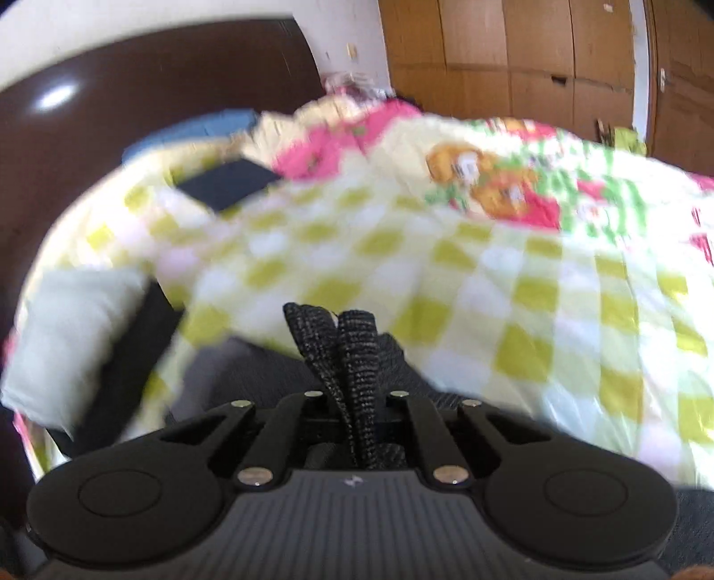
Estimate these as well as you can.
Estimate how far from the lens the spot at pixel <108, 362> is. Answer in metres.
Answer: 0.295 metres
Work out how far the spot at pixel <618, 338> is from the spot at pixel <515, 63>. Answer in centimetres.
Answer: 207.3 centimetres
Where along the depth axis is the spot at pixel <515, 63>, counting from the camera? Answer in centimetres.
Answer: 149.6 centimetres
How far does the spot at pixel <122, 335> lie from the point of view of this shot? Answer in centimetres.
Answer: 32.1 centimetres
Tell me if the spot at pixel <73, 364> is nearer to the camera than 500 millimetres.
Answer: yes
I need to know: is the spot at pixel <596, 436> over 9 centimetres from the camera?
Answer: yes
